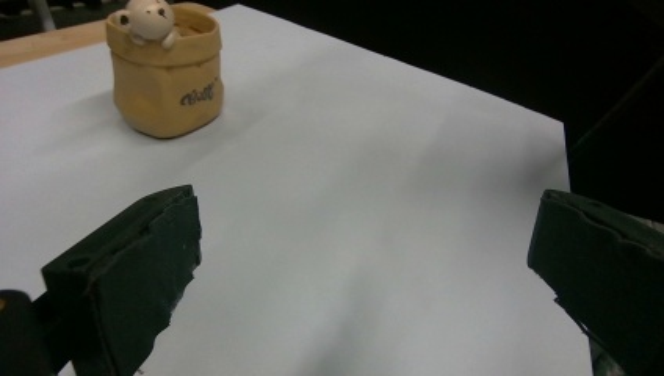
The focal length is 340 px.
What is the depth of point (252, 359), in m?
0.164
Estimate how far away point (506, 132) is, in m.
0.388
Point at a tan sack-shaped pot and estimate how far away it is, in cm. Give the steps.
Location: (166, 85)
Opposite edges: (113, 72), (220, 63)
Span in pixels = √((220 - 113)² + (72 - 63)²) = 107 px
Physical span ≈ 7.7 cm
Distance = focal length · physical span / span in pixels = 340 · 7.7 / 107 = 24.5 cm
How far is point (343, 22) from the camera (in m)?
0.686
